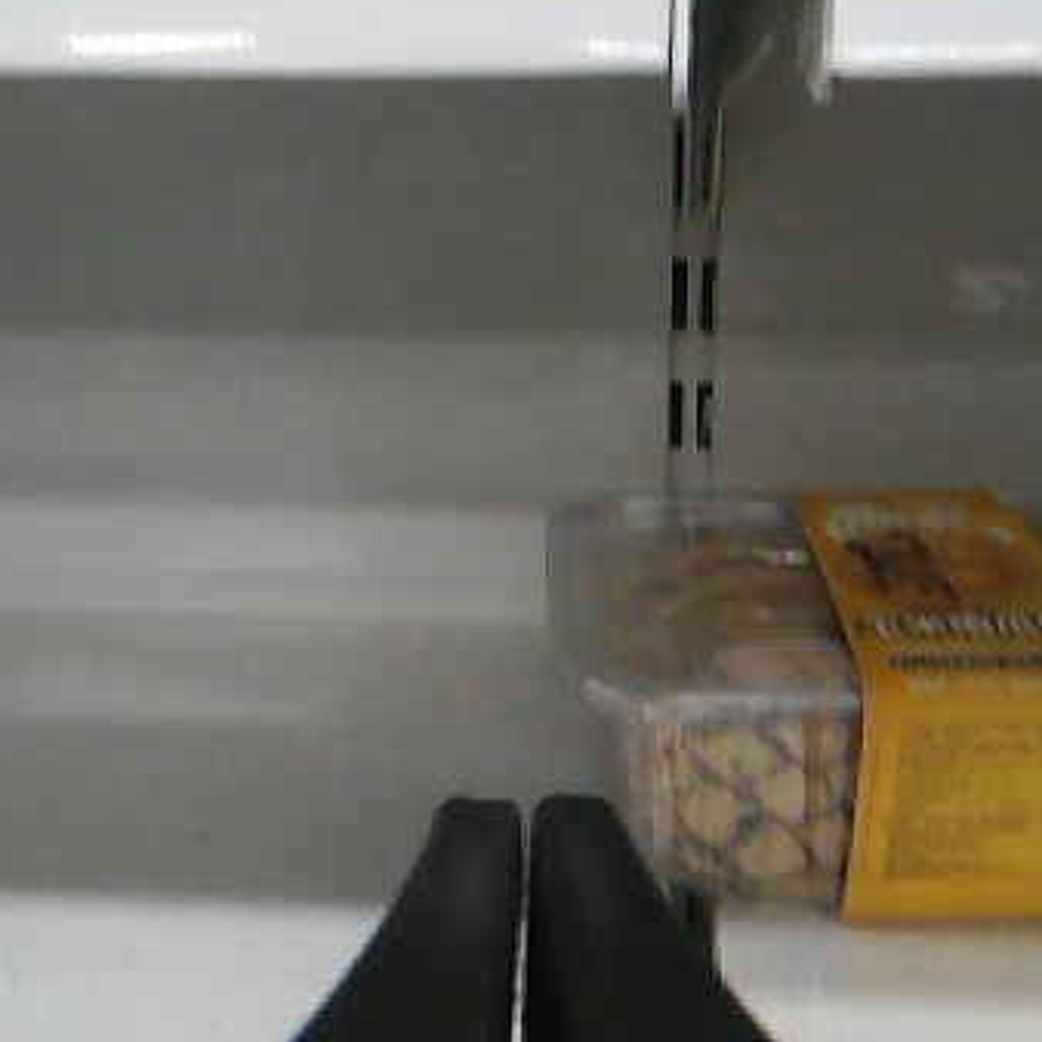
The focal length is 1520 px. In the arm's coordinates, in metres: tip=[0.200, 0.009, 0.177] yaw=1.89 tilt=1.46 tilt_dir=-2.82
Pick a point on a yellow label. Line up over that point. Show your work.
Yellow label: at (1000, 698)
Spot straight below the gripper: below the image
Gap right in the image ~ 0.132 m
Gap up in the image ~ 0.252 m
Image right, in the arm's axes = (cos(yaw), sin(yaw)) = (cos(1.89), sin(1.89)) = (-0.314, 0.949)
Image up, in the arm's axes = (-sin(yaw), cos(yaw)) = (-0.949, -0.314)
Move = gap right * image right + gap up * image up = 0.132 * (-0.314, 0.949) + 0.252 * (-0.949, -0.314) = (-0.281, 0.046) m
New position = tip + move = (0.200, 0.009) + (-0.281, 0.046) = (-0.081, 0.055) m
Length of the move = sqrt((-0.281)**2 + 0.046**2) = 0.285 m
Lined up already (within 0.02 m)? 0.285 >= 0.02, so no
